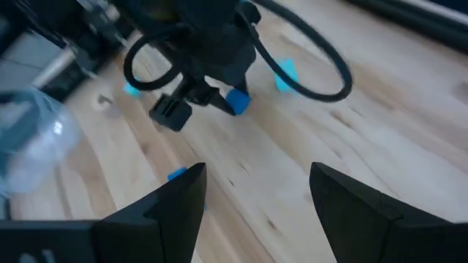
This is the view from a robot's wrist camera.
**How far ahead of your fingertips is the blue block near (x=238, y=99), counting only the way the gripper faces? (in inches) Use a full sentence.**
Looking down the gripper's axis, the fingertips are behind the blue block near (x=238, y=99) by 9.1 in.

